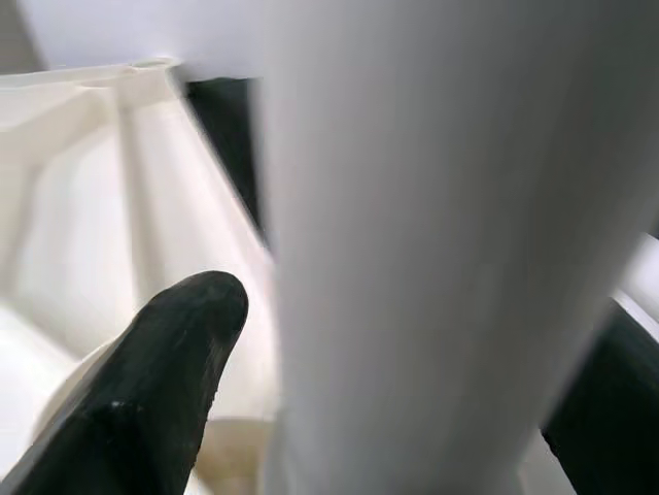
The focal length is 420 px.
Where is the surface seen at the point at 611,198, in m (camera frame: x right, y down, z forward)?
(0.032, -0.005, 0.047)

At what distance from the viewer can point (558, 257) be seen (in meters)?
0.049

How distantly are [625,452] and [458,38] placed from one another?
6.3 centimetres

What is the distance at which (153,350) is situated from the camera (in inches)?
2.43

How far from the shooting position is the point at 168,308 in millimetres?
70

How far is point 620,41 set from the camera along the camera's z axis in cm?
3.9

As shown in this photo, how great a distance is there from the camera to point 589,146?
0.043 metres

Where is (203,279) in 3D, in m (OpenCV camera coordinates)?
(-0.025, 0.008, 0.084)

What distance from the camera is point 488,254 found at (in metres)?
0.049

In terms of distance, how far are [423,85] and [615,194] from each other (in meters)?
0.025

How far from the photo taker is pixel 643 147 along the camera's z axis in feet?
0.146

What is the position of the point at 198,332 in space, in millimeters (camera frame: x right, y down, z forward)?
(-22, 15, 69)

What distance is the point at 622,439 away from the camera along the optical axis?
6.1 cm

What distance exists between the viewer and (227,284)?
84mm
